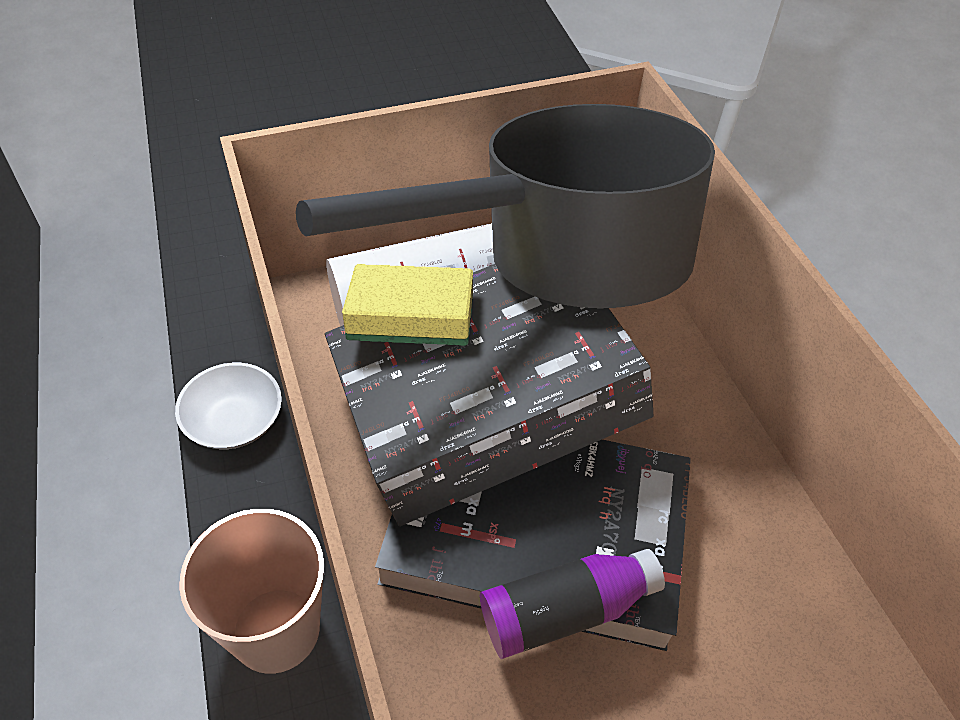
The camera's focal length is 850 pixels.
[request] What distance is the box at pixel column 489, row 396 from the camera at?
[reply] Approx. 24.8 in
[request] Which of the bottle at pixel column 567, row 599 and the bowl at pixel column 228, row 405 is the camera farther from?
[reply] The bowl
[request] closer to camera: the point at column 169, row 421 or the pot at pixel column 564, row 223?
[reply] The pot at pixel column 564, row 223
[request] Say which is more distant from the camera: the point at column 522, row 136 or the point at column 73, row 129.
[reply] The point at column 73, row 129
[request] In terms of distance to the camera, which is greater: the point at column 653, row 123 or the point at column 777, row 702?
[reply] The point at column 653, row 123
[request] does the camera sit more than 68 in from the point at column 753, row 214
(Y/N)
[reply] N
